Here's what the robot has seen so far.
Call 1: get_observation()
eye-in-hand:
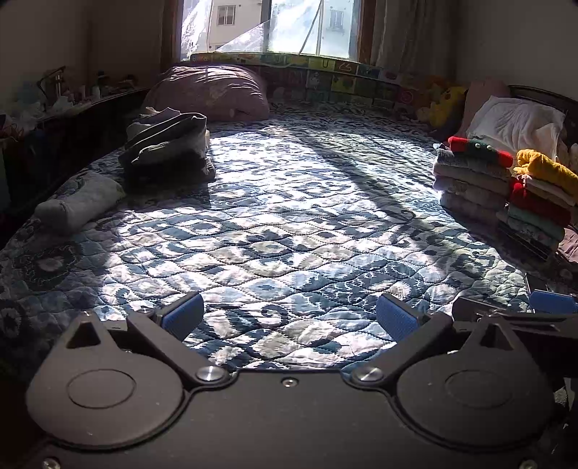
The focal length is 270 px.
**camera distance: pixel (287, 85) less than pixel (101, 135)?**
Nope

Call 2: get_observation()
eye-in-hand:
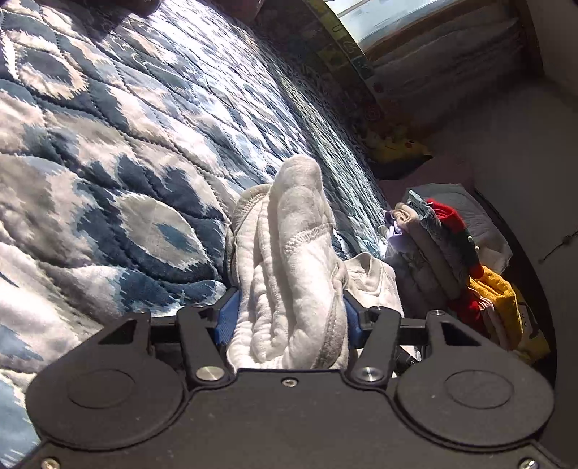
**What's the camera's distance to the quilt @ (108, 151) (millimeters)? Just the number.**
116

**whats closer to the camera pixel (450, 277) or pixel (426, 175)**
pixel (450, 277)

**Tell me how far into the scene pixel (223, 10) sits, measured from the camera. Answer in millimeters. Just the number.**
705

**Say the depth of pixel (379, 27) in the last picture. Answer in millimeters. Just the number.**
1300

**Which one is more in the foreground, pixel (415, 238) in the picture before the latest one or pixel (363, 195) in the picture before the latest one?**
pixel (415, 238) in the picture before the latest one

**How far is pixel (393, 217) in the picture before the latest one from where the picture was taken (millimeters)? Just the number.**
592

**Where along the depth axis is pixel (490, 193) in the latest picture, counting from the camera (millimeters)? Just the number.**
1255

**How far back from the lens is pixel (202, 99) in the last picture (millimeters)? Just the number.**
239

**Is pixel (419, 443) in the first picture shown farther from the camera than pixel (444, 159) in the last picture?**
Nope

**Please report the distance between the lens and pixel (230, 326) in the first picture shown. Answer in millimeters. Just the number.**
323

